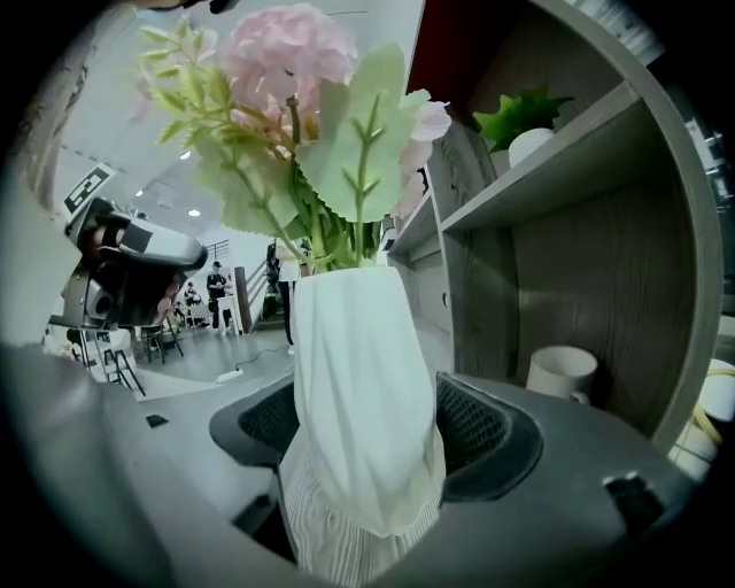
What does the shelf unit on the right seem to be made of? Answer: Wood or wood-look board
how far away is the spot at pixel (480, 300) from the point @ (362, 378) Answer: About 23.9 centimetres
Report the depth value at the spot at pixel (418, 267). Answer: About 74.6 centimetres
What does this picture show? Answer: A fisheye view shows a white vase of pink flowers between the dark jaws of a gripper, next to a wooden shelf unit.
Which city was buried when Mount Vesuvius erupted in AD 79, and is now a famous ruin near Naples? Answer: Pompeii was buried by the eruption.
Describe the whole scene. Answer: A white vase with pink flowers and green leaves stands in front of the camera, with dark gripper parts around its lower half. On the right is a grey-brown shelf unit holding a small green plant in a white pot and a white cup. On the left, a large bright room stretches back, with stools and a few people in the distance.
